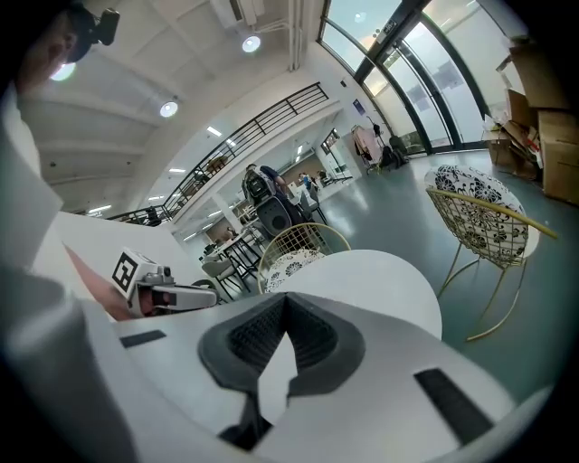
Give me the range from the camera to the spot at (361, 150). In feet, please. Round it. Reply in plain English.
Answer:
The spot at (361, 150) appears at a camera distance of 12 feet.
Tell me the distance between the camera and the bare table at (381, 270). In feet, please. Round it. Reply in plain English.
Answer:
The camera is separated from the bare table at (381, 270) by 1 foot.
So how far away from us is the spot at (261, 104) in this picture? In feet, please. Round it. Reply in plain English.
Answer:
Measured from the camera, the spot at (261, 104) is 12 feet away.
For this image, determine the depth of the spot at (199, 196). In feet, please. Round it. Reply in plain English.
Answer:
From the viewpoint of this photo, the spot at (199, 196) is 14 feet away.
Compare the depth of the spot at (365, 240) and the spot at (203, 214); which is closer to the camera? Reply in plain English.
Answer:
Of the spot at (365, 240) and the spot at (203, 214), the one in front from the camera's view is the spot at (365, 240).
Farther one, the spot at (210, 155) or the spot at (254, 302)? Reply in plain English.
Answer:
Between the spot at (210, 155) and the spot at (254, 302), the one lying at greater depth is the spot at (210, 155).
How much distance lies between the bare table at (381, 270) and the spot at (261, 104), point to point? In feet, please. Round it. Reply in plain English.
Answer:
The direct distance between the bare table at (381, 270) and the spot at (261, 104) works out to 18 feet.
